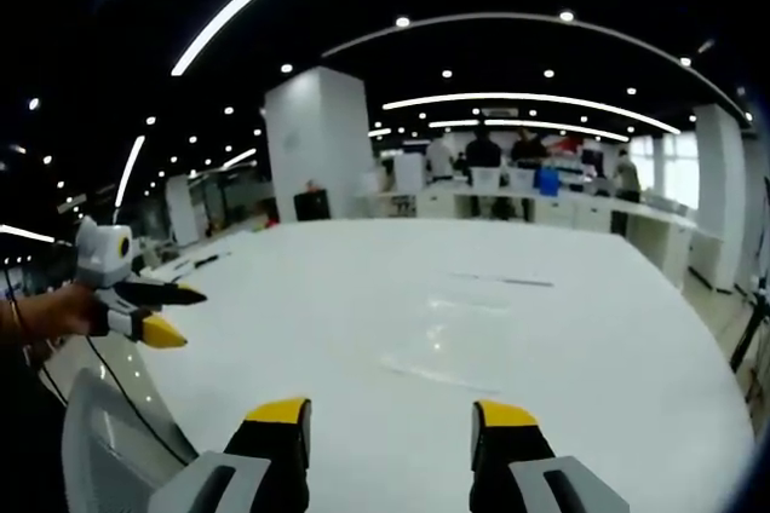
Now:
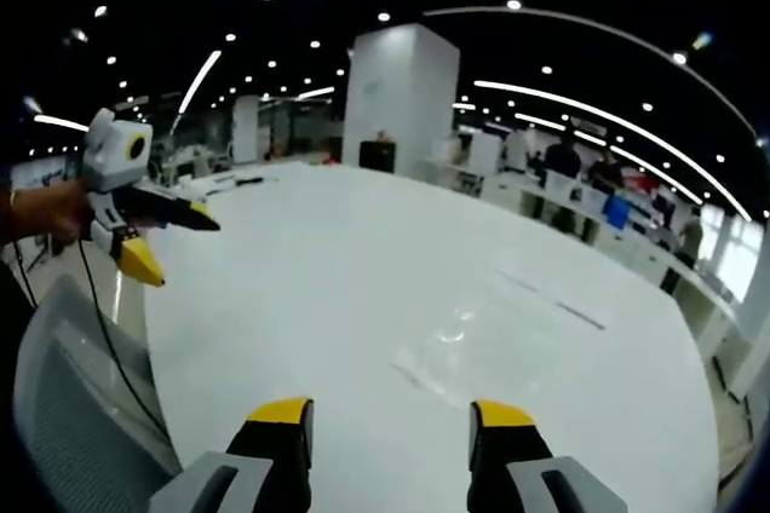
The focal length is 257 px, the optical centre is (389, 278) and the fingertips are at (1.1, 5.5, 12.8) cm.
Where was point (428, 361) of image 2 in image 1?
[410, 358]
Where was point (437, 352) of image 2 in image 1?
[415, 349]
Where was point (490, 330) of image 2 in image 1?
[456, 321]
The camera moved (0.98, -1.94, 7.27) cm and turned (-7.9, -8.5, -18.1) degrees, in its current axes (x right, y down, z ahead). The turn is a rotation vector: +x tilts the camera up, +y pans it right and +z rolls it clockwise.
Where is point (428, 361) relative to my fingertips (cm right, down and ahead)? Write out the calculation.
In image 1: (410, 358)
Lens distortion: small
With the camera's turn undone = (410, 358) rotated by (7.9, 8.5, 18.1) degrees = (427, 330)
Disparity in y = 330 - 361 = -31 px
Pixels from centre = 330 - 278 = 52 px
Depth = (focal length * move down - pixels from centre * move ahead) / disparity = (257 * (-1.94) - 52 * 7.27) / (-31) = (-498.58 - 378.04) / (-31) = -876.62 / (-31) = 28.3 cm
Right of the camera ~ 4.6 cm
Down from the camera ~ 9.7 cm
From the fingertips = (right, down, depth) - fingertips = (4.6, 9.7, 28.3) - (1.1, 5.5, 12.8) = (3.5, 4.2, 15.5) cm
Is that point where the fingertips would close? no
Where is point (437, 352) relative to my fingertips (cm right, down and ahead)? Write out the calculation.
In image 1: (415, 349)
Lens distortion: small
With the camera's turn undone = (415, 349) rotated by (7.9, 8.5, 18.1) degrees = (435, 324)
Disparity in y = 324 - 352 = -28 px
Pixels from centre = 324 - 278 = 46 px
Depth = (focal length * move down - pixels from centre * move ahead) / disparity = (257 * (-1.94) - 46 * 7.27) / (-28) = (-498.58 - 334.42) / (-28) = -833 / (-28) = 29.8 cm
Right of the camera ~ 5.9 cm
Down from the camera ~ 9.0 cm
From the fingertips = (right, down, depth) - fingertips = (5.9, 9.0, 29.8) - (1.1, 5.5, 12.8) = (4.8, 3.5, 17.0) cm
Is that point where the fingertips would close? no
